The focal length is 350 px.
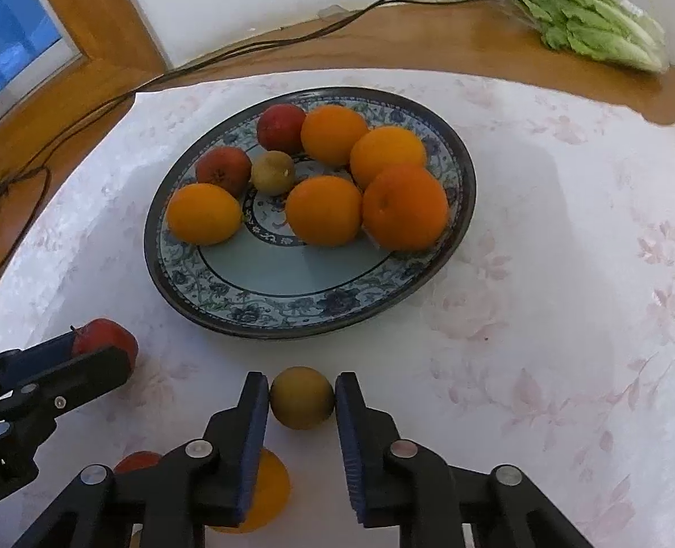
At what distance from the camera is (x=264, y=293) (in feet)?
0.505

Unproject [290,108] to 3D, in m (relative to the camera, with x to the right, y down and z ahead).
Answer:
(-0.026, -0.097, 0.187)

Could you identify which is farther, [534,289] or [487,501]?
[534,289]

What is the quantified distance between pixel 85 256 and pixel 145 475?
20.2 cm

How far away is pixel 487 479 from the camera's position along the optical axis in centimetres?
6.9

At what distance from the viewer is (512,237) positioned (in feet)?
0.506

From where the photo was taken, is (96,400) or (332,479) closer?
(332,479)

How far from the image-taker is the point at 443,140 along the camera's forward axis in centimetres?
17.3

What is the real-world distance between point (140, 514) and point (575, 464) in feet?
0.478

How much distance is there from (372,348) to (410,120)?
134 millimetres

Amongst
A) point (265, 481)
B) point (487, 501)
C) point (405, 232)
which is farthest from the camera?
point (405, 232)

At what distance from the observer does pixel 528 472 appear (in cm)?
10.2

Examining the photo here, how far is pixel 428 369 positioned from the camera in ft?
0.429

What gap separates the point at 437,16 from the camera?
1.115 feet

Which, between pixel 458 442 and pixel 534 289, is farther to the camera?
pixel 534 289

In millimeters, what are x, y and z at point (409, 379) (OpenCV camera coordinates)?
(28, 41, 130)

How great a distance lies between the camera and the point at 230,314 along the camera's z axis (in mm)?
143

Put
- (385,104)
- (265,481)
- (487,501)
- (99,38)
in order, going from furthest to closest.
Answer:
(99,38)
(385,104)
(265,481)
(487,501)

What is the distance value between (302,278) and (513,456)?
0.116 metres

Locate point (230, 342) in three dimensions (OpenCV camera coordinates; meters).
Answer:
(-0.048, 0.031, 0.150)

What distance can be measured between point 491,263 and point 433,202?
4.5cm

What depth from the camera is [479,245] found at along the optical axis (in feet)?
0.510

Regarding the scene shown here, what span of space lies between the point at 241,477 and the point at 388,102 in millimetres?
210
